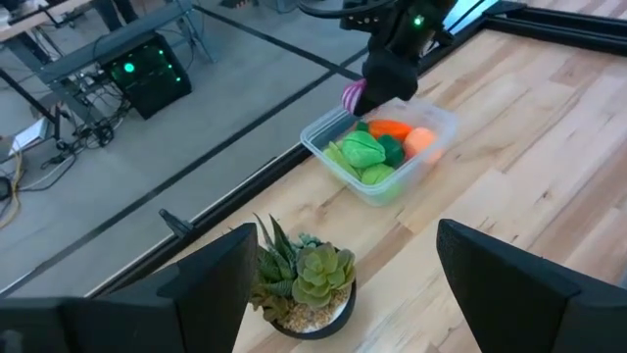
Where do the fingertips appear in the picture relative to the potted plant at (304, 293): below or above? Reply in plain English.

The fingertips appear above the potted plant at (304, 293) in the picture.

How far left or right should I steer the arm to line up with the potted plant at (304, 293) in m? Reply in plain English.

Best guess: 0.023 m left.

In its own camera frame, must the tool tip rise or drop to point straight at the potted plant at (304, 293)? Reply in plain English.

The answer is down.

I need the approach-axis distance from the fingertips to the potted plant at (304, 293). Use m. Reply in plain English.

That'd be 0.156 m.

